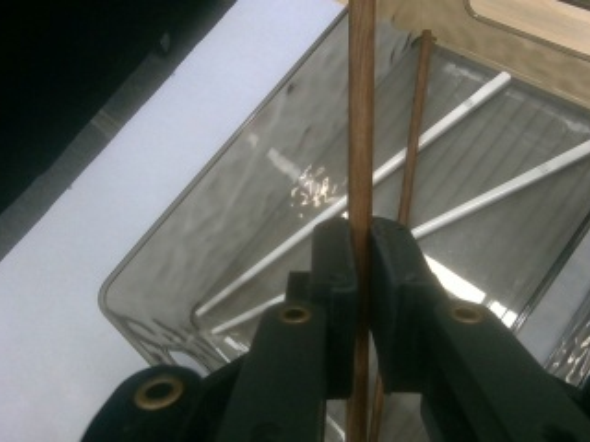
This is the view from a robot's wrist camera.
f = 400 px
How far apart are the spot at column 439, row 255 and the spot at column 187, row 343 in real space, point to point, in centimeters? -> 15.3 cm
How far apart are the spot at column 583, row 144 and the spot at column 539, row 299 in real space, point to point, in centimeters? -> 9.1 cm
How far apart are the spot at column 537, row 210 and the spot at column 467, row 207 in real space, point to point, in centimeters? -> 3.8 cm
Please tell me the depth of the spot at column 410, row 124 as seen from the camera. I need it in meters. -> 0.260 m
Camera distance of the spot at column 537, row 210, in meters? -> 0.215 m
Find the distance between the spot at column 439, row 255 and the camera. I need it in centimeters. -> 22.5 cm
